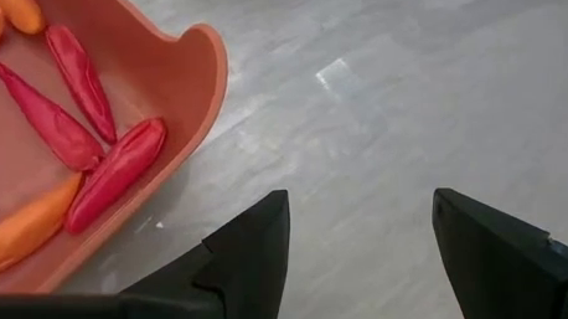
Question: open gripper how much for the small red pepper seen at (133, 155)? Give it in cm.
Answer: 1.4

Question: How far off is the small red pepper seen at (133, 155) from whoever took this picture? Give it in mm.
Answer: 170

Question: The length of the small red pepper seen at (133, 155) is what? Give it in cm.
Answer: 5.4

